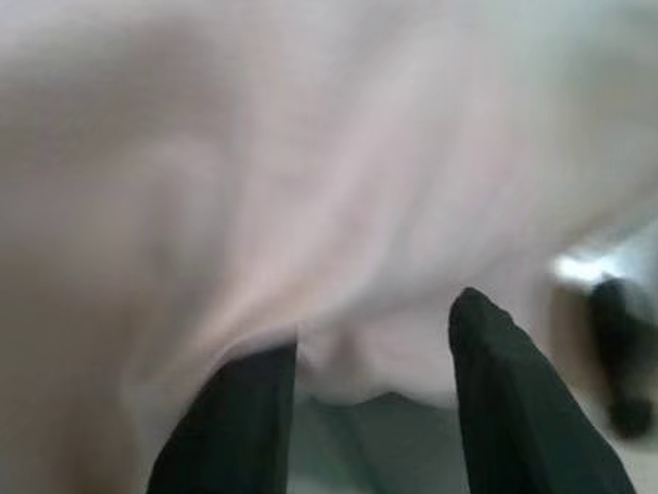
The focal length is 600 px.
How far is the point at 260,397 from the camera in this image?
0.078 m

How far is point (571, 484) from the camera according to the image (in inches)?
2.51

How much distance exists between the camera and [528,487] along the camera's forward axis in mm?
67

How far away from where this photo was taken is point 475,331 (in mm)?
91

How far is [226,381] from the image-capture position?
0.081 m

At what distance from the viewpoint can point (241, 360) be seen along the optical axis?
8.5cm

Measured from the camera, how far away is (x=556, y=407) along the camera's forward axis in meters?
0.073

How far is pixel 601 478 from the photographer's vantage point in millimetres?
65

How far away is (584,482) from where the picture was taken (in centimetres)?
6.4
